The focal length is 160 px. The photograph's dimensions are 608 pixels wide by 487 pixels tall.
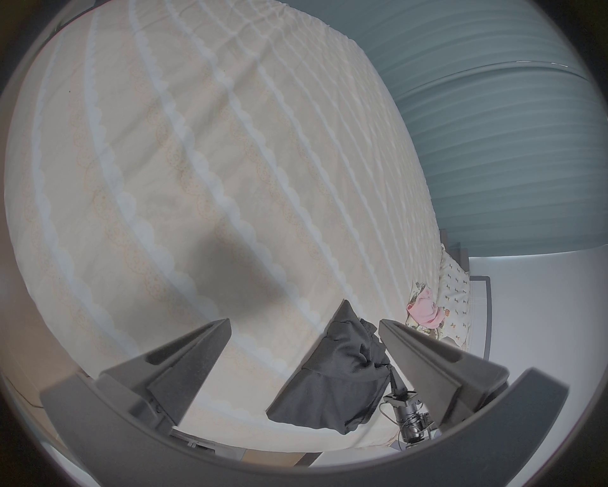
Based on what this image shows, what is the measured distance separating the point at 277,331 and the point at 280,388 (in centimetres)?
8.6

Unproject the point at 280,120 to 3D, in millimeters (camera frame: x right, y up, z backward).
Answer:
(-32, 170, -193)

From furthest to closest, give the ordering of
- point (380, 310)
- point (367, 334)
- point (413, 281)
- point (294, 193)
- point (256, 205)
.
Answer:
point (413, 281), point (380, 310), point (367, 334), point (294, 193), point (256, 205)

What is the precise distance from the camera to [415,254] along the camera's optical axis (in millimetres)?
552

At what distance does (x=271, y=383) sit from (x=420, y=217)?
815mm

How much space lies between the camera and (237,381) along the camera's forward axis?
0.449ft

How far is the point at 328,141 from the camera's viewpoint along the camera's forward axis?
0.254 m

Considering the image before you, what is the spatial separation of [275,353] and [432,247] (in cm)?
104.5

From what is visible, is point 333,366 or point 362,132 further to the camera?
point 362,132

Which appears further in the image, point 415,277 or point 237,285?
point 415,277

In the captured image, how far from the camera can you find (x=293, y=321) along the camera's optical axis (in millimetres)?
192

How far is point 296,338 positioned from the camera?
0.192m

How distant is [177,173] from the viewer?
0.390ft

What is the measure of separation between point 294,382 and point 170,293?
7.26 inches

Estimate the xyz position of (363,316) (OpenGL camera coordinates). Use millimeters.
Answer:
(116, -141, -293)

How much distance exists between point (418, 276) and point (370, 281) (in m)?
0.423

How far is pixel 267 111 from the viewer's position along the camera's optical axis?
17.9 cm

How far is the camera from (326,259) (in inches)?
9.19

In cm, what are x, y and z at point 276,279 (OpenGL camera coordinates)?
(-3.0, -4.0, -18.1)

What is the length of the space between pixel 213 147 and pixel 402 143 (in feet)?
2.626

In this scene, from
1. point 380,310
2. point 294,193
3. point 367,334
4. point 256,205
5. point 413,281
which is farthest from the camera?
point 413,281

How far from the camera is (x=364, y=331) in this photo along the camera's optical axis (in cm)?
23.9

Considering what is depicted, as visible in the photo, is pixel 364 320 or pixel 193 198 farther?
pixel 364 320
